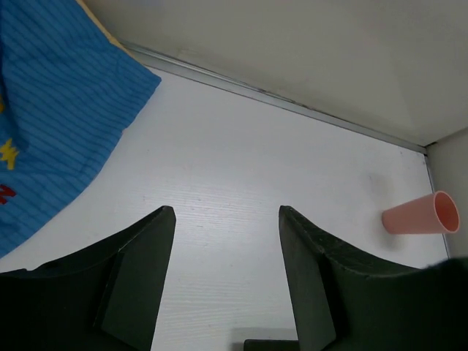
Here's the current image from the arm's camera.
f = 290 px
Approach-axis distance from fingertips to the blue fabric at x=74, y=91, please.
About 0.263 meters

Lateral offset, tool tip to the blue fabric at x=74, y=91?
0.218 meters left

